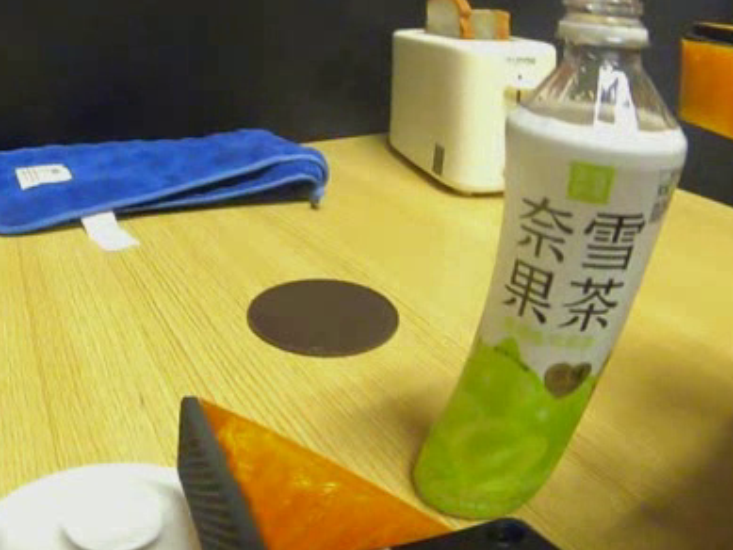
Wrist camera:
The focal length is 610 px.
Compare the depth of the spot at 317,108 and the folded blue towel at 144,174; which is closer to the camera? folded blue towel at 144,174
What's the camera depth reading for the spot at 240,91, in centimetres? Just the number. 63.8
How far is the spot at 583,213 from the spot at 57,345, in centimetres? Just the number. 30.6
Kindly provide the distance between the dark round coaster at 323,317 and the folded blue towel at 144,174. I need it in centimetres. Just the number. 28.4
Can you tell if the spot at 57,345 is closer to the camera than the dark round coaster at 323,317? Yes
